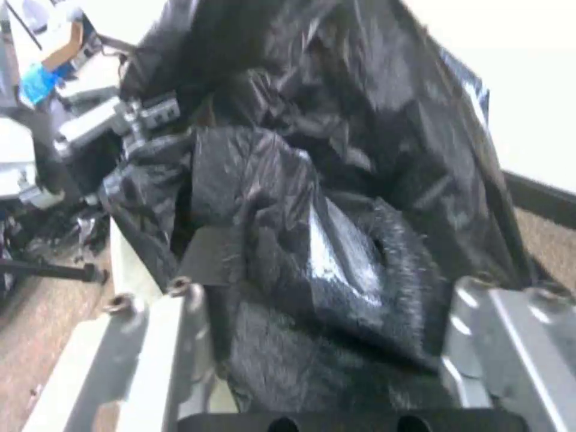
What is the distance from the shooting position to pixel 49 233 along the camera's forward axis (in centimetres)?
91.9

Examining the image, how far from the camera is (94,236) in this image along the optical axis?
886 millimetres

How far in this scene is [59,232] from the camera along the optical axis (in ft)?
3.027

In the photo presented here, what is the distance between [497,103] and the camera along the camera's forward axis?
0.458 meters
